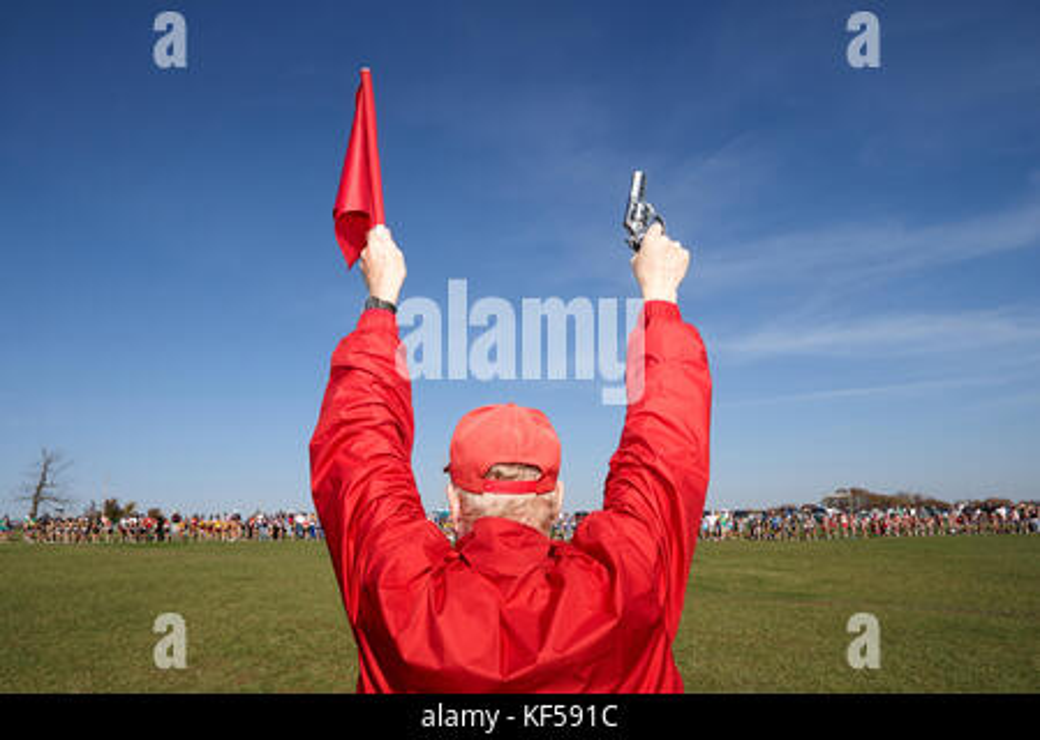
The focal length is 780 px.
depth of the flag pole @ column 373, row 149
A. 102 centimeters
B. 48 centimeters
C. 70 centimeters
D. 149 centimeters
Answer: D
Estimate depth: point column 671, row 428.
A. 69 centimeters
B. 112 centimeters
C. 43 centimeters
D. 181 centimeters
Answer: B
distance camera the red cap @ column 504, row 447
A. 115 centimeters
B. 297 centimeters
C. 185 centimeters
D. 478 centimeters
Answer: A
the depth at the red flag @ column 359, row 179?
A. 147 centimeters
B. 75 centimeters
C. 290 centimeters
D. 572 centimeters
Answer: A
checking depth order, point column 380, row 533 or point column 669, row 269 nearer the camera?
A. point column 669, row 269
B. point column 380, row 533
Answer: B
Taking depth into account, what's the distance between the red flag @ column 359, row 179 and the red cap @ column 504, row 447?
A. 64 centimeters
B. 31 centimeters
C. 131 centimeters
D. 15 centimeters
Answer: A
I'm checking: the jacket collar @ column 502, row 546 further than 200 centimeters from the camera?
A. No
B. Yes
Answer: A
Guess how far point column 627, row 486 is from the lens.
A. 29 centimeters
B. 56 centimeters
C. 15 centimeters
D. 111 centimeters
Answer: D
